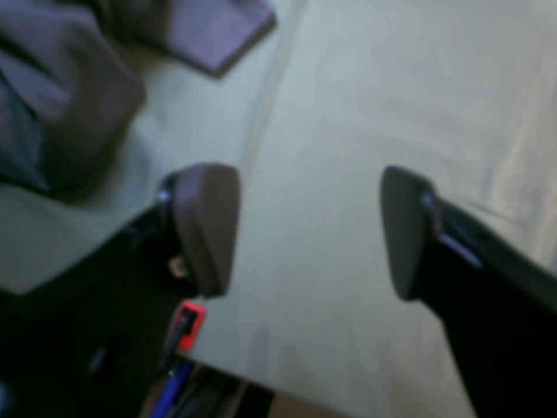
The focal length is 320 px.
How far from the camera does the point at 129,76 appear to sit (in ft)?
0.829

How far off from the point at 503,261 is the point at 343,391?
0.208 meters

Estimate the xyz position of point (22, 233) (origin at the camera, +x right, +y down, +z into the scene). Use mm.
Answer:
(-195, 19, 262)

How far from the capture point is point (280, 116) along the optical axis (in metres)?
0.248

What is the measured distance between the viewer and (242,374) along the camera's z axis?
239 millimetres

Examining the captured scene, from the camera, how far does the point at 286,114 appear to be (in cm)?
24.7

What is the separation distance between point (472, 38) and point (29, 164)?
348 mm

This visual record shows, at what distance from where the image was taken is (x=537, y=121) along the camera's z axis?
0.225 meters

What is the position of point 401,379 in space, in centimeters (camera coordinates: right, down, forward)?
(9.0, 12.5, 22.4)

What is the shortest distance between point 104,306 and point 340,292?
0.191m

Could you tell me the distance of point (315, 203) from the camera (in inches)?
9.48

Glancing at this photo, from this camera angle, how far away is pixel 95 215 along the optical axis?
257 millimetres

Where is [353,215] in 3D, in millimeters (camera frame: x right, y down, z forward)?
(57, 5, 237)

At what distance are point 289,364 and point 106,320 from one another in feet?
0.640

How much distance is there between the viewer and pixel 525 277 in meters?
0.056

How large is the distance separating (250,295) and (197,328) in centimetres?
4.7

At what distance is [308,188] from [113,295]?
186 mm

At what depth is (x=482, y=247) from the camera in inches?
2.55
